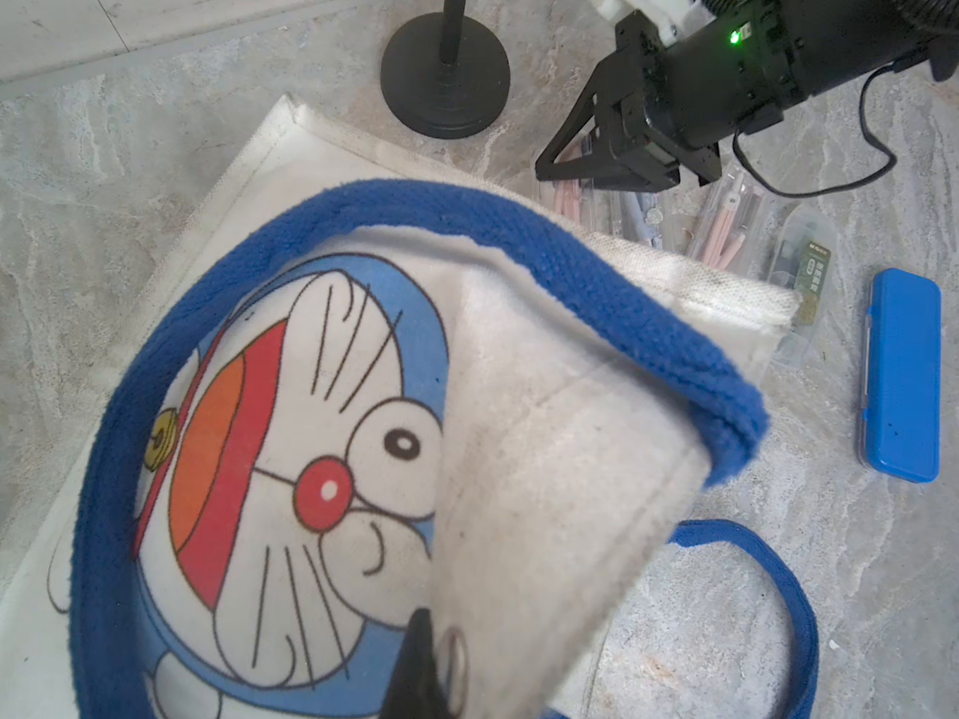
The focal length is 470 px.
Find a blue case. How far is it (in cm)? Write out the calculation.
Location: (900, 408)
Endpoints: (899, 477), (901, 270)
Span in the image = √((901 − 899)² + (477 − 270)²) = 207 px
Actual span ≈ 15.8 cm
Distance = focal length × actual span / span in the image = 470 × 15.8 / 207 = 35.9 cm
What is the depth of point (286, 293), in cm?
15.1
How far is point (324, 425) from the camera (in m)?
0.14
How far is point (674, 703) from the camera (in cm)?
31.1
